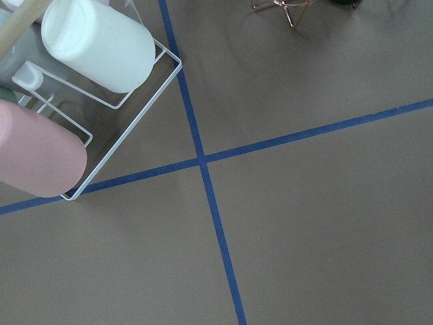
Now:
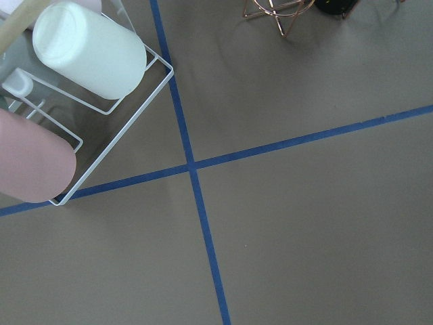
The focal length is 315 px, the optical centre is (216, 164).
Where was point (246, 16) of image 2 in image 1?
[255, 7]
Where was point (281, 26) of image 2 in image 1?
[290, 17]
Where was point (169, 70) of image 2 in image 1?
[177, 63]
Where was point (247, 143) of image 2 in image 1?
[257, 136]
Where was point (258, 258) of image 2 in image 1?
[269, 252]
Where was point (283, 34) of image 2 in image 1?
[292, 25]
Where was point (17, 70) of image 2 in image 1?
[27, 63]
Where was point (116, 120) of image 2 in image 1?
[125, 114]
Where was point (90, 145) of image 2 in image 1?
[100, 139]
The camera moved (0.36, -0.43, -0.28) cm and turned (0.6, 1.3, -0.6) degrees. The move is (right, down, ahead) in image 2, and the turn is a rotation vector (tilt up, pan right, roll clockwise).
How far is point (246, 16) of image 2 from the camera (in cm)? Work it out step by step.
Same point in image 1: (255, 7)
Lens distortion: small
With the camera's turn undone = (255, 7) rotated by (-0.6, -1.3, 0.6) degrees = (249, 12)
Disparity in y = 12 - 16 = -4 px, too small to triangulate
Estimated depth ~ 43.7 cm
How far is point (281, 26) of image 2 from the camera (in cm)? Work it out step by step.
Same point in image 1: (290, 17)
Lens distortion: small
With the camera's turn undone = (290, 17) rotated by (-0.6, -1.3, 0.6) degrees = (284, 22)
Disparity in y = 22 - 26 = -4 px, too small to triangulate
Estimated depth ~ 43.8 cm
